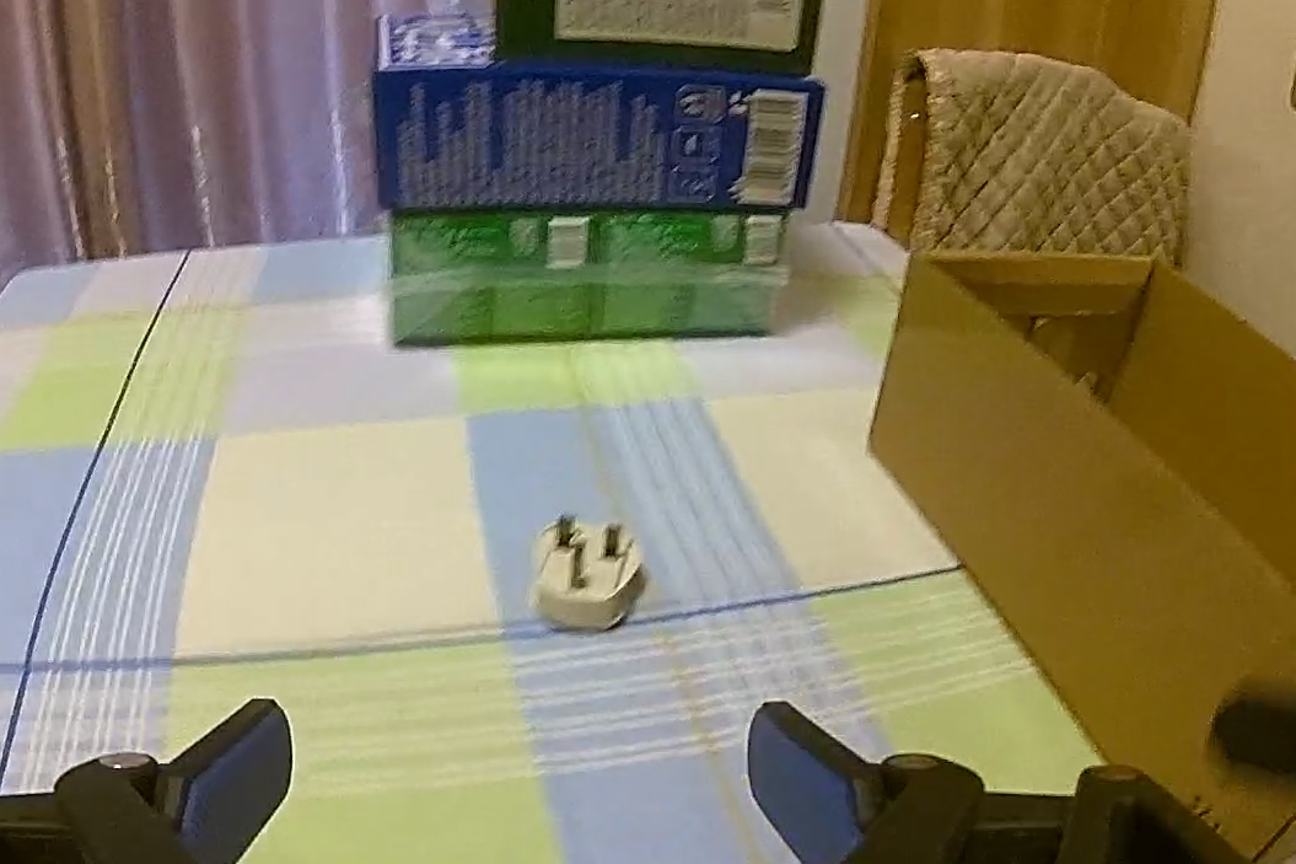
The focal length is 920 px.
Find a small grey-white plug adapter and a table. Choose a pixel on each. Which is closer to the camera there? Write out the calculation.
Small grey-white plug adapter: pixel (589, 584), depth ≈ 40.0 cm
Table: pixel (349, 500), depth ≈ 47.1 cm
Compare the depths: 40.0 < 47.1
Closer: small grey-white plug adapter
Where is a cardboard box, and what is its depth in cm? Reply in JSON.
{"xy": [1160, 500], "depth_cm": 29.3}
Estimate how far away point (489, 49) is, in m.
0.497
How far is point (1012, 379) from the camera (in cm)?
38.0
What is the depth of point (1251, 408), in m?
0.423
